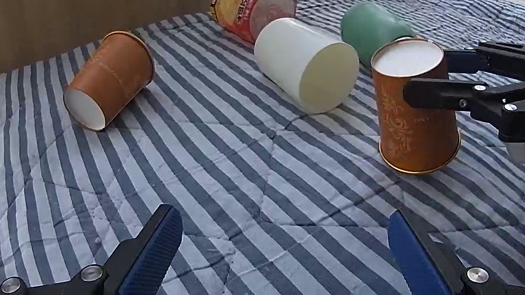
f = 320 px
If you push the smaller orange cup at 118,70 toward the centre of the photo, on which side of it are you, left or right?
Left
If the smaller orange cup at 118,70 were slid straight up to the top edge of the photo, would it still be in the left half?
Yes
